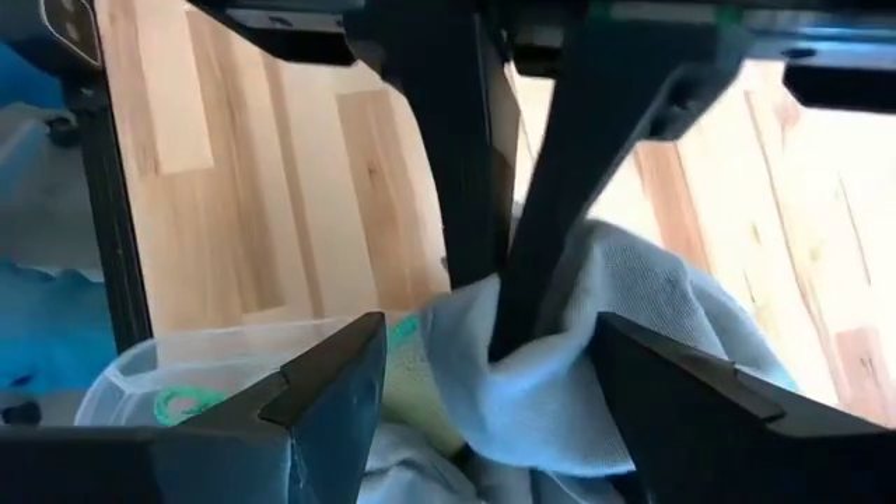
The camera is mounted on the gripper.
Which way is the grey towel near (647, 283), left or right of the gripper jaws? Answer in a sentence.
To grasp the grey towel near (647, 283), the jaws have to slide right.

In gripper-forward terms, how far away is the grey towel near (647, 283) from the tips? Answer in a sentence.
Ignoring sideways offset, the grey towel near (647, 283) is ahead of the fingertips along the approach axis by 0.2 inches.

